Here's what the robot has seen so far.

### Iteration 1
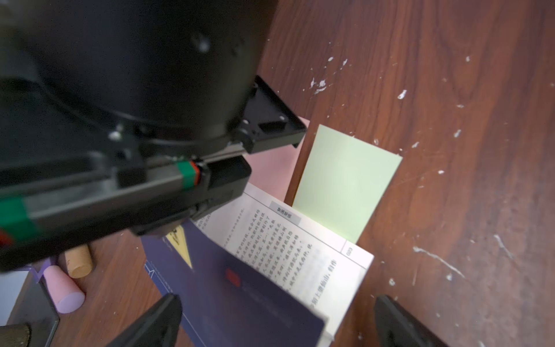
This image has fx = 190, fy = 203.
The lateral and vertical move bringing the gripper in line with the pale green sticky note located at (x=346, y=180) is 5.1 cm to the right and 2.5 cm up.

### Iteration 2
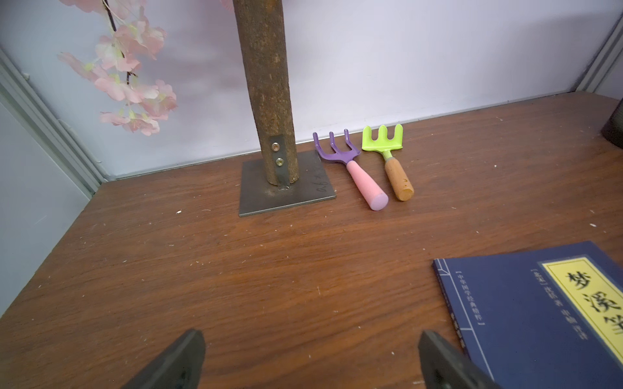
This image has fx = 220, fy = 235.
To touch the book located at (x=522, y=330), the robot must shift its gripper 17.5 cm to the right, 8.0 cm down and 5.5 cm forward.
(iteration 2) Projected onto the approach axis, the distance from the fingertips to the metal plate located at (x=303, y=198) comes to 22.5 cm.
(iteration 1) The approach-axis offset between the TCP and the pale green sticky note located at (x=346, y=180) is 6.7 cm.
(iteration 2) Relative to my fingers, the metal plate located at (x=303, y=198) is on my left.
